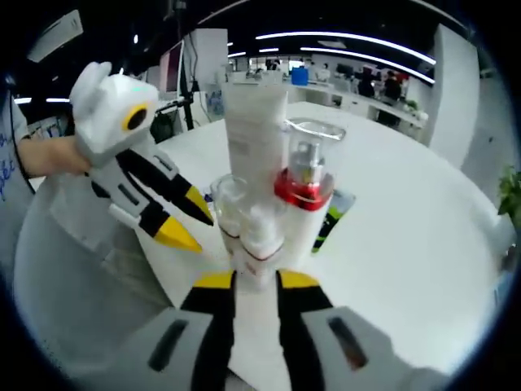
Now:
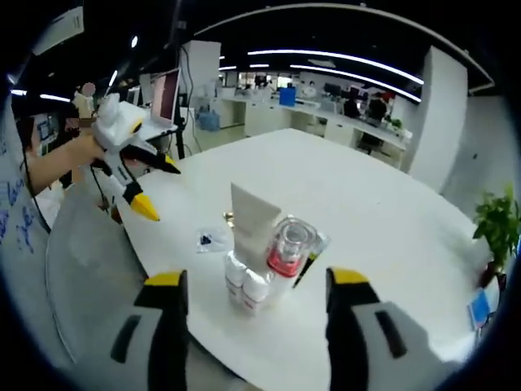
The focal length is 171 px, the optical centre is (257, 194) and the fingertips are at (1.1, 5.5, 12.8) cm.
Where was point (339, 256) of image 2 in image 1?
[366, 216]
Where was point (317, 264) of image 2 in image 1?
[340, 225]
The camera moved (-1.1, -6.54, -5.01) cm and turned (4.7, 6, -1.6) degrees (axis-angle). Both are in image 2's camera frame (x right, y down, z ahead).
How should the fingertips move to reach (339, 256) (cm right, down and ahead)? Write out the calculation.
In image 1: (366, 216)
Lens distortion: too large to triangulate
Estimated depth ≈ 31.1 cm
Right of the camera ≈ 17.0 cm
Down from the camera ≈ 12.9 cm
From the fingertips = (right, down, depth) − fingertips = (17.0, 12.9, 31.1) − (1.1, 5.5, 12.8) = (15.9, 7.4, 18.3) cm
Between the fingers? no
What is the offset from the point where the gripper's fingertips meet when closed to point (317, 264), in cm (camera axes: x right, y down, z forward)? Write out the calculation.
In image 1: (340, 225)
Lens distortion: too large to triangulate
Estimated depth ≈ 29.7 cm
Right of the camera ≈ 11.6 cm
Down from the camera ≈ 13.5 cm
From the fingertips = (right, down, depth) − fingertips = (11.6, 13.5, 29.7) − (1.1, 5.5, 12.8) = (10.5, 8.0, 16.9) cm
Between the fingers? no
